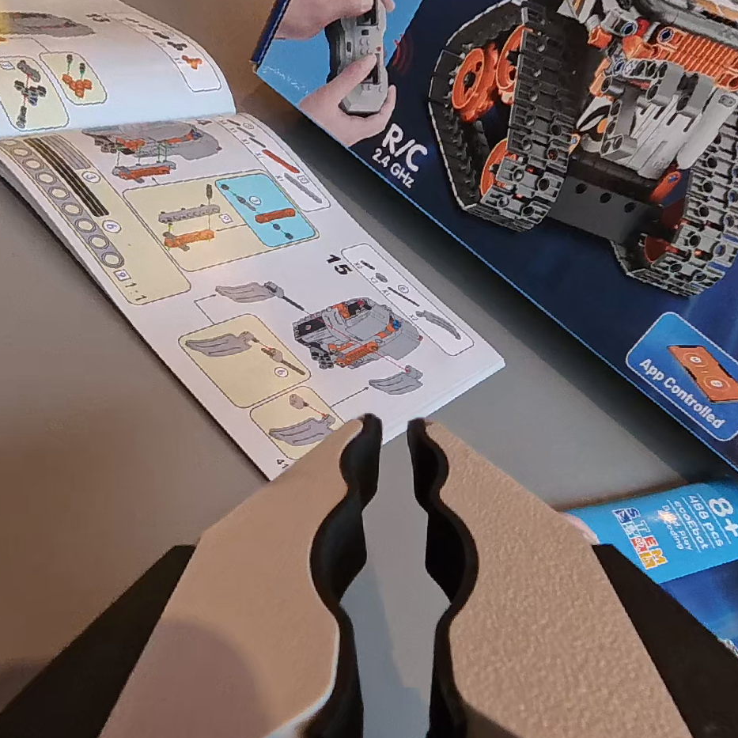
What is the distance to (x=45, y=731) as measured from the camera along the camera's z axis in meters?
0.065

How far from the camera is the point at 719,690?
65 mm

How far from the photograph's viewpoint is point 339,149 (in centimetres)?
36.0

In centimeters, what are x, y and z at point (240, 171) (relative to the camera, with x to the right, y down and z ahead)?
(-5.5, -8.1, 30.0)

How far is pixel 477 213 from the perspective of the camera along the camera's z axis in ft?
0.941

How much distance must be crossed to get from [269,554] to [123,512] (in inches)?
4.08

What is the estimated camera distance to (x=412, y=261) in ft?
1.023

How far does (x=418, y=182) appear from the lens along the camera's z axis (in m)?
0.299

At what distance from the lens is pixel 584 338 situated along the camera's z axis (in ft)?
0.883

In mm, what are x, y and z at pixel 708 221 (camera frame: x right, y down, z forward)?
(127, -52, 244)

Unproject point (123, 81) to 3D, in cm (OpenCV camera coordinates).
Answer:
(-10.5, -11.9, 30.8)

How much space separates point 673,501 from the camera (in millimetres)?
243

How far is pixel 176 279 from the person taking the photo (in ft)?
0.810
